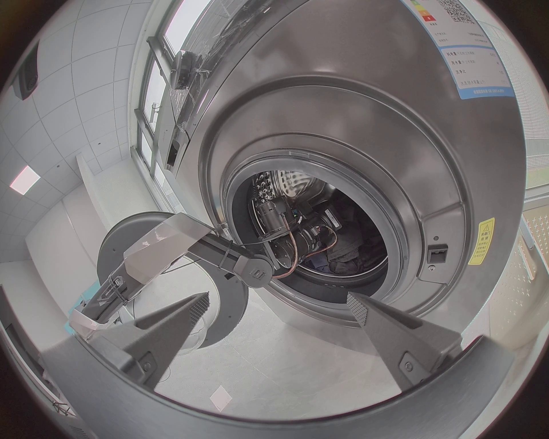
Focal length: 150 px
> The point at (210,277) or the point at (241,209): which one is nearer the camera?
A. the point at (241,209)
B. the point at (210,277)
A
> Of the point at (361,95) and the point at (331,287), which has the smaller depth?
A. the point at (331,287)
B. the point at (361,95)
B
> In this picture, how far from the camera is the point at (387,105)?
A. 14.1 centimetres
B. 3.5 centimetres
C. 1.8 centimetres
D. 7.1 centimetres
D
> I want to know how far the point at (405,252) is from the point at (387,105).
A. 24.4 centimetres
B. 14.0 centimetres
C. 8.0 centimetres
B
> So which is further, the point at (405,252) or the point at (380,126)?
A. the point at (380,126)
B. the point at (405,252)
B
